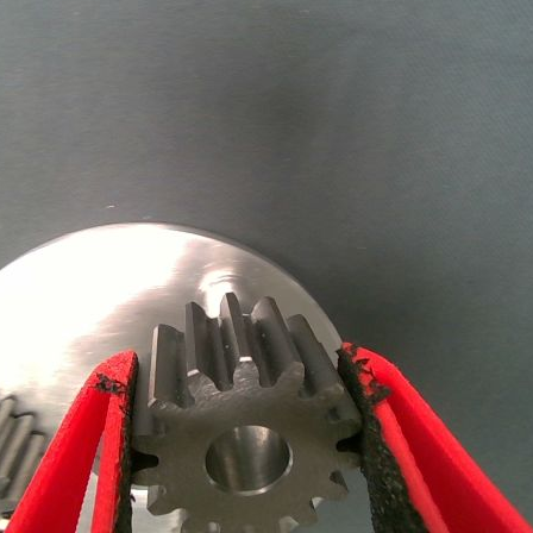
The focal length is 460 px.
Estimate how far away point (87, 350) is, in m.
0.142
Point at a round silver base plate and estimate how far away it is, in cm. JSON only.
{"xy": [85, 298], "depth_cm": 13.8}
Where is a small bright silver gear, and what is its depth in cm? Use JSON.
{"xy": [246, 420], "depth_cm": 7.6}
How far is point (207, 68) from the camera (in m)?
0.128
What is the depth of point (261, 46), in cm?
12.7
